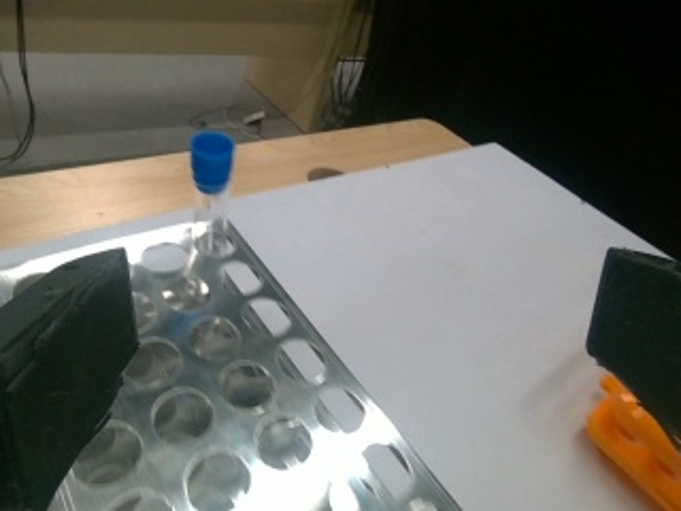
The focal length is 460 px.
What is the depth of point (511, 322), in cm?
33.0
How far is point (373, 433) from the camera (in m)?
0.16
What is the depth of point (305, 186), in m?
0.40
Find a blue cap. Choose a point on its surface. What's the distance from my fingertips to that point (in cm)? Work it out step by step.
Where the fingertips would meet: pixel (352, 263), depth ≈ 11.2 cm
Blue cap: pixel (211, 143), depth ≈ 17.4 cm
Forward = object depth - fingertip depth = 17.4 - 11.2 = 6.2 cm
Right of the fingertips ≈ -4.7 cm
Down from the fingertips ≈ -4.4 cm
Straight-line distance = sqrt(forward^2 + right^2 + down^2) = sqrt(6.2^2 + (-4.7)^2 + (-4.4)^2) = 8.9 cm
